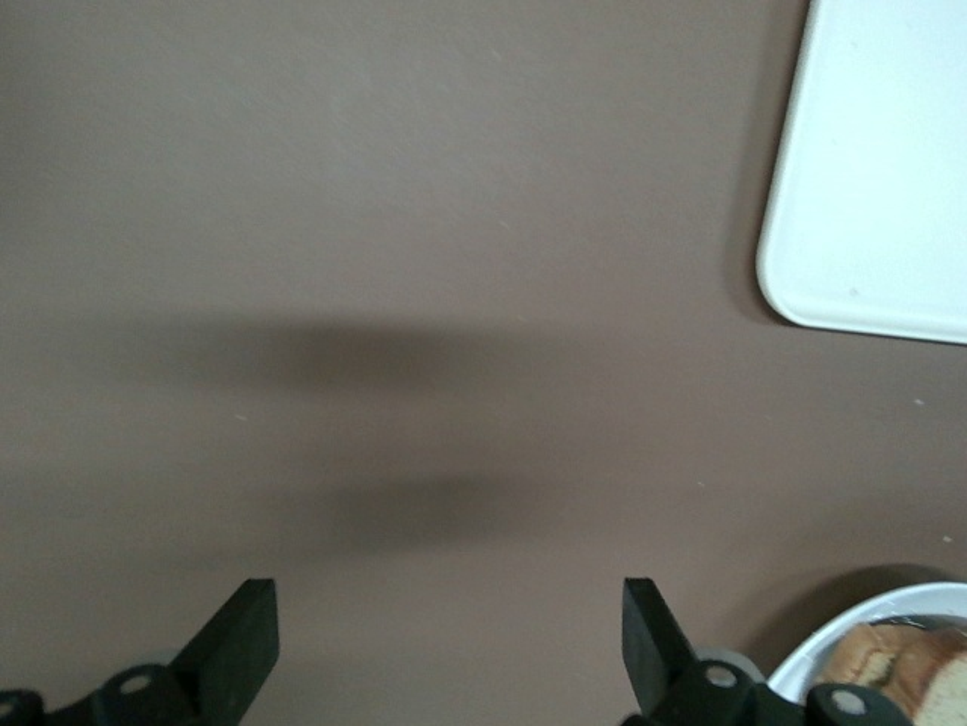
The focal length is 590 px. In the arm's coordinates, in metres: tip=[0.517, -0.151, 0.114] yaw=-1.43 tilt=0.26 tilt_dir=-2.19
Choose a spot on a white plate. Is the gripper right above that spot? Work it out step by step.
White plate: pixel (934, 598)
Going straight down, the gripper lands at: (419, 440)
Error right in the picture ≈ 0.277 m
Error up in the picture ≈ -0.109 m
Picture right, in the arm's axes = (cos(yaw), sin(yaw)) = (cos(-1.43), sin(-1.43)) = (0.140, -0.990)
Picture up, in the arm's axes = (-sin(yaw), cos(yaw)) = (0.990, 0.140)
Move = error right × picture right + error up × picture up = 0.277 × (0.140, -0.990) + (-0.109) × (0.990, 0.140) = (-0.069, -0.289) m
New position = tip + move = (0.517, -0.151) + (-0.069, -0.289) = (0.448, -0.440) m
Distance to move = √((-0.069)² + (-0.289)²) = 0.297 m
Lined up (within 0.02 m)? 0.297 ≥ 0.02, so no
